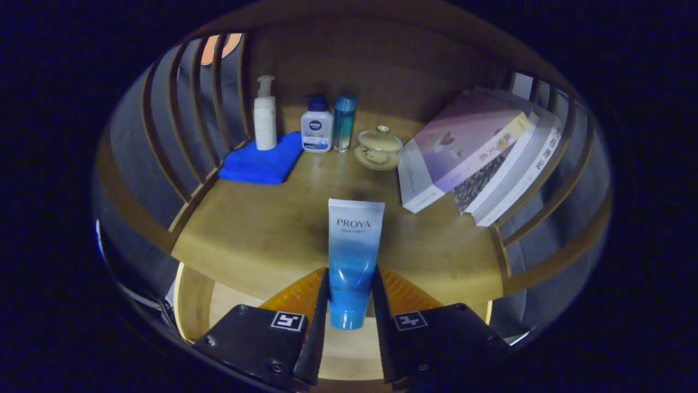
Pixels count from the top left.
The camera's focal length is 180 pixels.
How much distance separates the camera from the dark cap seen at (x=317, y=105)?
255 mm
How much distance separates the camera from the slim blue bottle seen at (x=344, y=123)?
292 mm
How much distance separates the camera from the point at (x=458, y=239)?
226 mm
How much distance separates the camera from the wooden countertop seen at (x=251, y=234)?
199 mm
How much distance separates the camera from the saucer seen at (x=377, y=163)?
298 mm
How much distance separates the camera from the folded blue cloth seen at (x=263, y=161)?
273 mm
